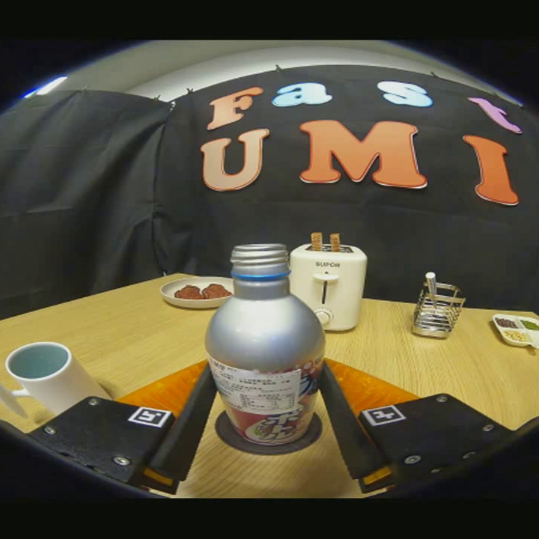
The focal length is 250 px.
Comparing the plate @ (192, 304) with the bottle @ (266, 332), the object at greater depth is the plate.
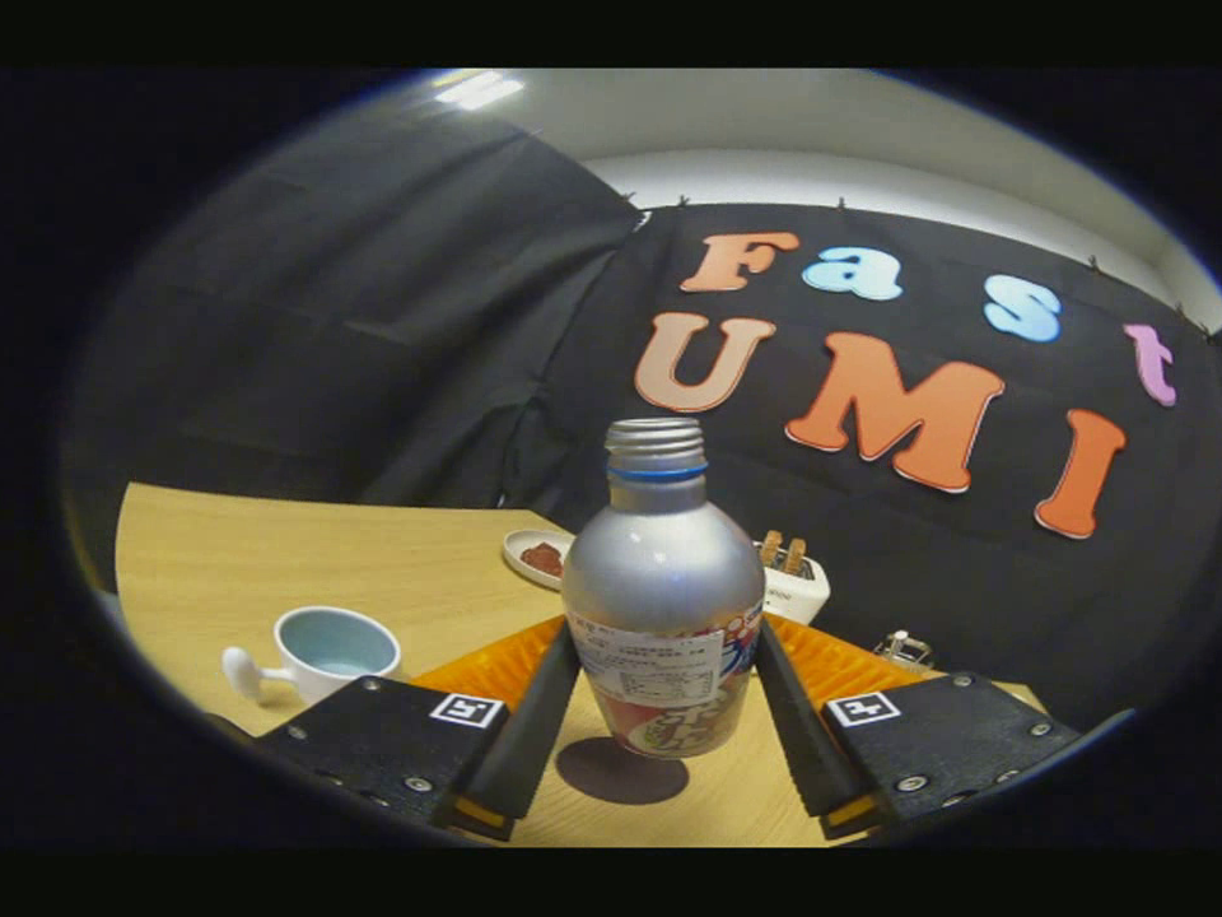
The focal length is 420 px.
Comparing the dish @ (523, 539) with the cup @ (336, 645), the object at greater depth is the dish.
